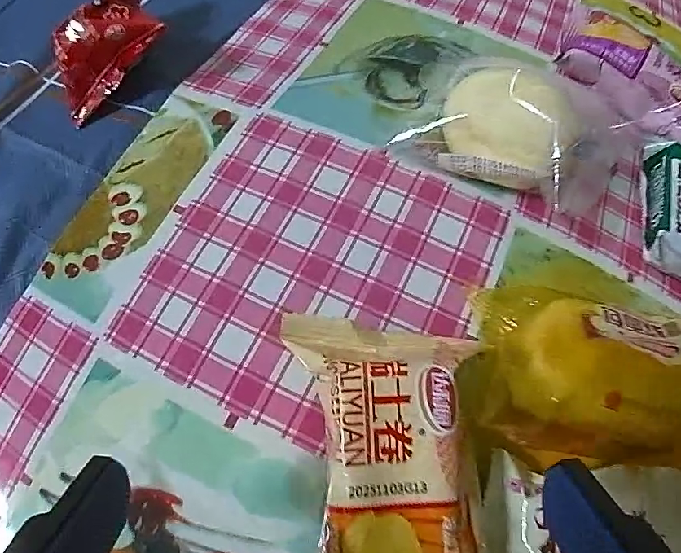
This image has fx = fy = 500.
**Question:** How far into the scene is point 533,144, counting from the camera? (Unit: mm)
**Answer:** That's 179 mm.

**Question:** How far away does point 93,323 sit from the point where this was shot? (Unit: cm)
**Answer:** Maybe 17.5 cm.

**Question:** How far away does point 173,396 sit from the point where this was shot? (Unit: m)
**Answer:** I'd estimate 0.164 m.

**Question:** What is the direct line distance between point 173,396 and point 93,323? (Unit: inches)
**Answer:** Around 1.8 in, point to point.

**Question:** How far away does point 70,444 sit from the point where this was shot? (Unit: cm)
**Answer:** 15.3 cm from the camera.

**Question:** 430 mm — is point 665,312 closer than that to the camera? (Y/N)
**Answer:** Y

